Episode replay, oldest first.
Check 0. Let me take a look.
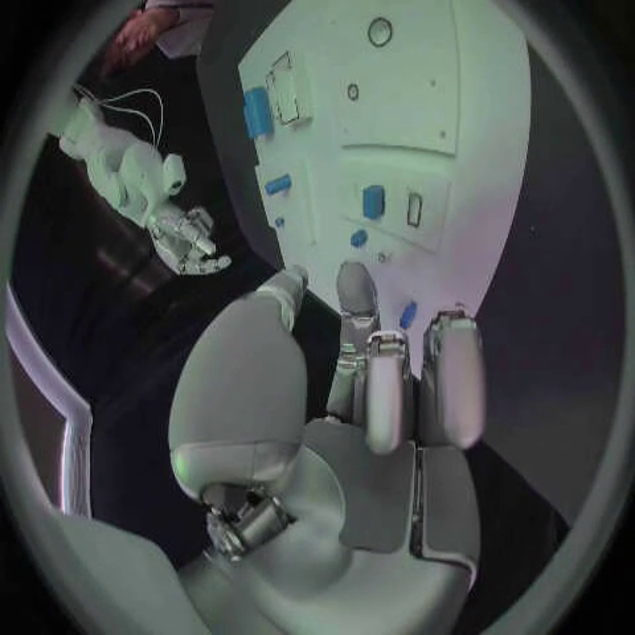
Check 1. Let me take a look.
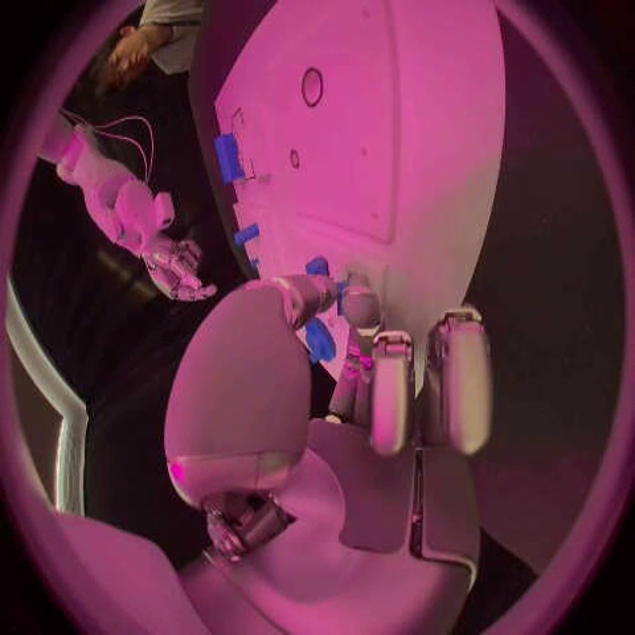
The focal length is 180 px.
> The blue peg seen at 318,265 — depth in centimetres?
around 16.1 cm
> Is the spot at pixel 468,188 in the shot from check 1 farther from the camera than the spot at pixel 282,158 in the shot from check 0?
no
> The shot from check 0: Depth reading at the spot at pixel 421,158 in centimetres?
around 10.7 cm
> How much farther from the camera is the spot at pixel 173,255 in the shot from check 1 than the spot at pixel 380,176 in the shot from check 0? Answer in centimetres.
11.8 cm
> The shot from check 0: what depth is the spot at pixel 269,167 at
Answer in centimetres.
around 24.2 cm
